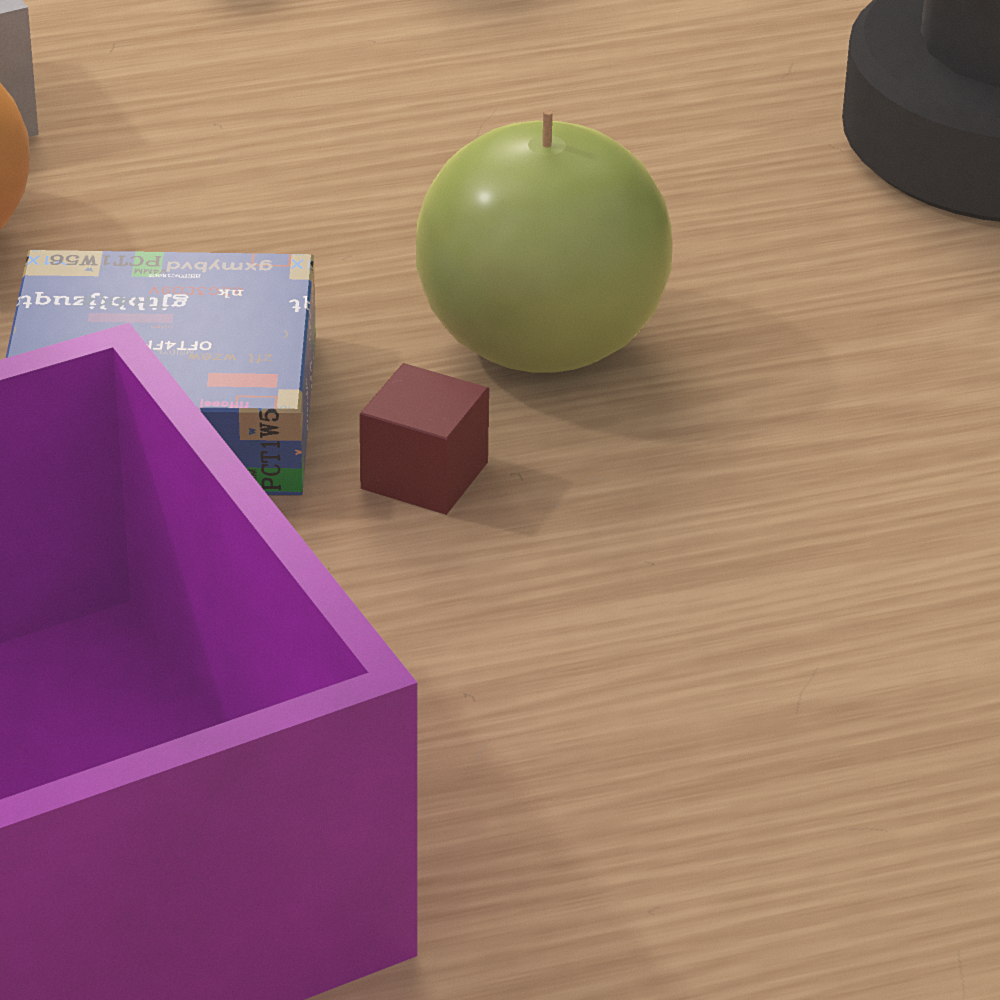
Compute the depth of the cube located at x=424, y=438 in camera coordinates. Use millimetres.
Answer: 833
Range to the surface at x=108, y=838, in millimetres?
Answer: 652
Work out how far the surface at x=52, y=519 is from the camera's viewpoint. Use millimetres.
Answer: 784
